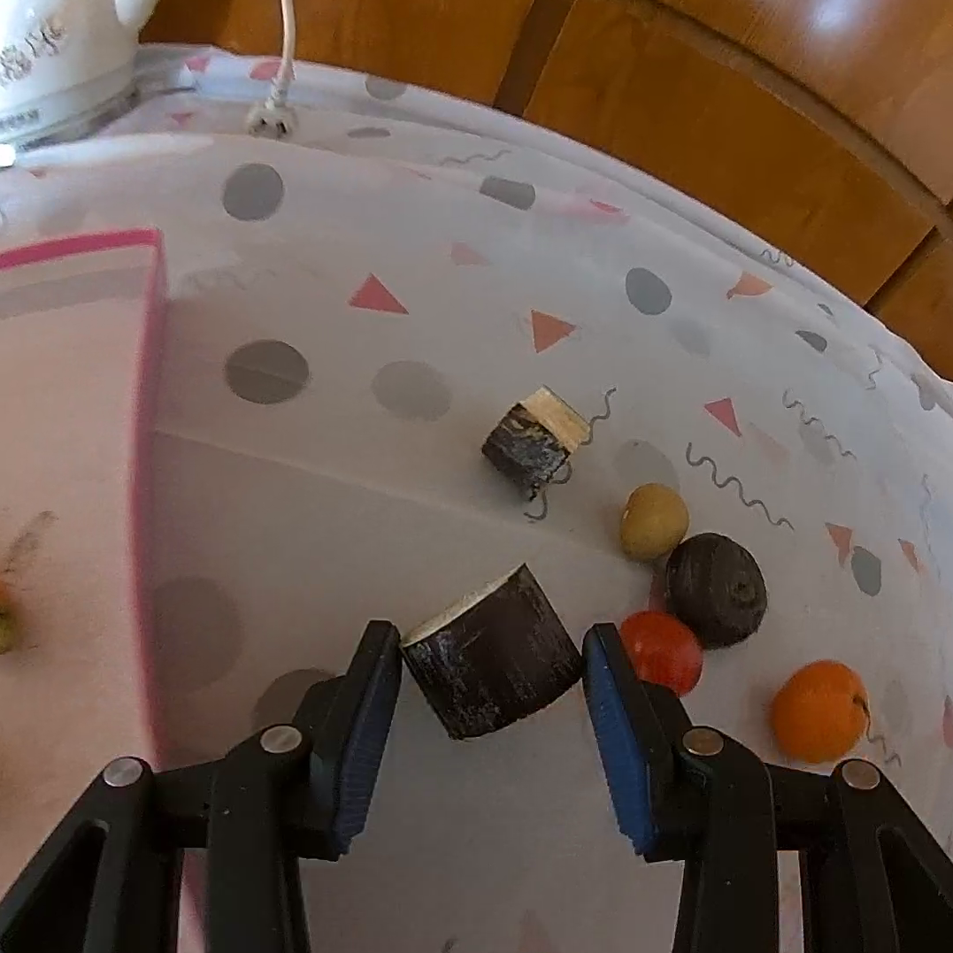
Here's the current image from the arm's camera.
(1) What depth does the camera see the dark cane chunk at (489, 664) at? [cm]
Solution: 10.2 cm.
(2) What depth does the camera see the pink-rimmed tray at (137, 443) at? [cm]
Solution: 11.8 cm.
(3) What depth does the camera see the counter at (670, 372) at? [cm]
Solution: 26.2 cm.
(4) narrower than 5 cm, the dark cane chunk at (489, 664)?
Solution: Yes.
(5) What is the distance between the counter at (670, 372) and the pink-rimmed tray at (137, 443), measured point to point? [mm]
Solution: 237 mm.
